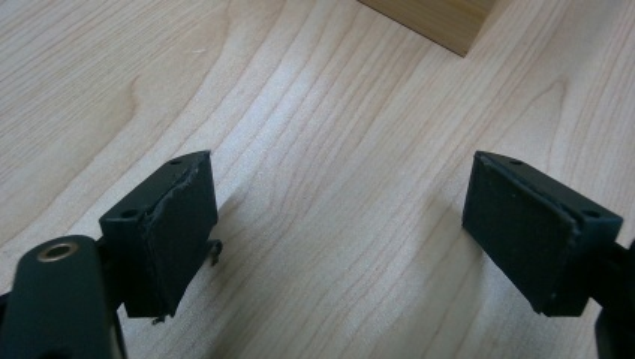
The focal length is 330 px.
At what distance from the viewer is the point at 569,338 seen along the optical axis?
0.286 feet

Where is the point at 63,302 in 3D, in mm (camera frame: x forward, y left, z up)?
(49, 38, -19)

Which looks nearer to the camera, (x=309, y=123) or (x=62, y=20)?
(x=309, y=123)

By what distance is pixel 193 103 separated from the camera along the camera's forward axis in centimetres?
11.9

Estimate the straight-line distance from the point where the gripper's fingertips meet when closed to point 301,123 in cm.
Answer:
2.7

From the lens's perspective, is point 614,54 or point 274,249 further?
point 614,54

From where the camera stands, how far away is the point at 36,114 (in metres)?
0.117

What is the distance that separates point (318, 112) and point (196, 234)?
0.061 meters

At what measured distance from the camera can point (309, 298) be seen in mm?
91

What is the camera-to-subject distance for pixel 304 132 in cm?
11.4

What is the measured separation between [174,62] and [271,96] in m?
0.043

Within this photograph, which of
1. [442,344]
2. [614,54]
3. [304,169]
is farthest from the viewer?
[614,54]

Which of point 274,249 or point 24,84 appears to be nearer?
point 274,249

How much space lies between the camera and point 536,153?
11.1 cm

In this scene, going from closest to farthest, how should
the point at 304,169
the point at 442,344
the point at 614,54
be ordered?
the point at 442,344
the point at 304,169
the point at 614,54

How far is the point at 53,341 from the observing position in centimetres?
4.3

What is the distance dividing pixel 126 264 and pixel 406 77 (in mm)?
110

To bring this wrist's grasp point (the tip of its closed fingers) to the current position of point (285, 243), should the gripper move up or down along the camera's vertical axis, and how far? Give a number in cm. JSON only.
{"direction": "down", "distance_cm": 1.7}

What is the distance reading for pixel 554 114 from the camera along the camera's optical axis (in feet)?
0.387

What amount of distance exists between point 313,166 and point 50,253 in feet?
0.233

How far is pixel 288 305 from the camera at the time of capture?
91 millimetres

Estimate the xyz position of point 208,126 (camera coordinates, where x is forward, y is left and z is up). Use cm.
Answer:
(11.5, 3.8, 1.9)

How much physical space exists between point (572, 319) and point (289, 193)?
87 mm

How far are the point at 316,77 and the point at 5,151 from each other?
0.111 metres

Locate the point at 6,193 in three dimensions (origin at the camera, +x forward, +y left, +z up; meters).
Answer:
(0.104, 0.100, -0.004)

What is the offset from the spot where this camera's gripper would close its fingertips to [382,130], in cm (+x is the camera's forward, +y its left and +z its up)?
(0.3, -1.3, 1.9)

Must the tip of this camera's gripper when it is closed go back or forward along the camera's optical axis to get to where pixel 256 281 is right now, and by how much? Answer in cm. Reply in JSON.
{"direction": "back", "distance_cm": 1.8}
